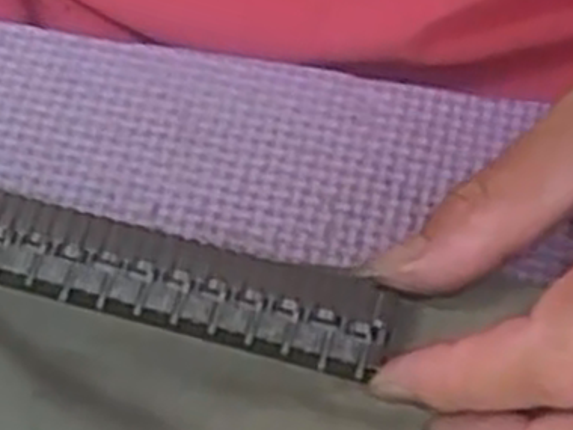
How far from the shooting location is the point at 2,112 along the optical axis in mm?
272

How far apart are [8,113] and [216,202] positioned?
55 mm

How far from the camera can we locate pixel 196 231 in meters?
0.26

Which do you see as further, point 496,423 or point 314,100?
point 314,100

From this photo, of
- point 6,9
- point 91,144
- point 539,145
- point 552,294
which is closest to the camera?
point 552,294

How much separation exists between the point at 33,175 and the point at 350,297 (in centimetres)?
8.1

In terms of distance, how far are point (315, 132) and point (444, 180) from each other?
3.3 centimetres

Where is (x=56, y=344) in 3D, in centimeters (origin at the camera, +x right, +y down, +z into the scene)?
(-4.8, 2.7, 24.0)

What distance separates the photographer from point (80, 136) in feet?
0.88

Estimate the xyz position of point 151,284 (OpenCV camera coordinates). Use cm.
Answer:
(-2.8, 1.5, 23.9)

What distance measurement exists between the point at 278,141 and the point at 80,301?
63 mm

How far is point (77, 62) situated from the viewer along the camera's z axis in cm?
27.9

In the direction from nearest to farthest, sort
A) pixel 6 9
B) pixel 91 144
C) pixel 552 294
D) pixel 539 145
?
pixel 552 294 → pixel 539 145 → pixel 91 144 → pixel 6 9

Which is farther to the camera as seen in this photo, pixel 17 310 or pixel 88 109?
pixel 88 109

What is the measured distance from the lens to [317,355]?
0.23m

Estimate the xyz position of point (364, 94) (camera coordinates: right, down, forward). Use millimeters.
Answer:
(19, -29, 277)

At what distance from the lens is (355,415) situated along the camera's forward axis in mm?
236

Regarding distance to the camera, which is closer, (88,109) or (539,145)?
(539,145)

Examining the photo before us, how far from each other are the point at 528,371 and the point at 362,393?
4.3 cm

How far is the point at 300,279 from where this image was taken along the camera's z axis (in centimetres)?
24.1

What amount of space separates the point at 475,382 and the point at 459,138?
0.07 m

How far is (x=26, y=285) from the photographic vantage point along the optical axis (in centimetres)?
23.9

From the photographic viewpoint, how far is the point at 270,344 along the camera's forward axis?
0.23 meters
